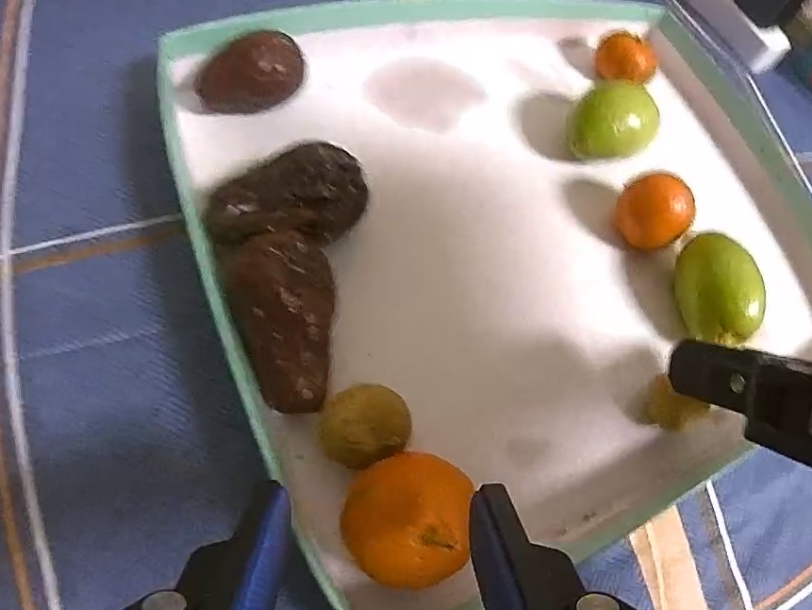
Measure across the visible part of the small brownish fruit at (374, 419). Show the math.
Actual span ~ 2.7 cm
Endpoints: (320, 444), (406, 405)
Span in pixels = sqrt((406 - 320)**2 + (444 - 405)**2) = 94 px
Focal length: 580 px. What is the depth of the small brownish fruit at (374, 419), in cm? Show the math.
Distance from the camera = focal length * actual span / span in pixels = 580 * 2.7 / 94 = 16.7 cm
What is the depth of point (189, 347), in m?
0.184
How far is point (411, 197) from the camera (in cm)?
21.9
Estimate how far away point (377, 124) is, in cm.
23.0
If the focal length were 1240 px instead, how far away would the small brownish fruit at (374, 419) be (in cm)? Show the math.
Distance from the camera = focal length * actual span / span in pixels = 1240 * 2.7 / 94 = 35.6 cm
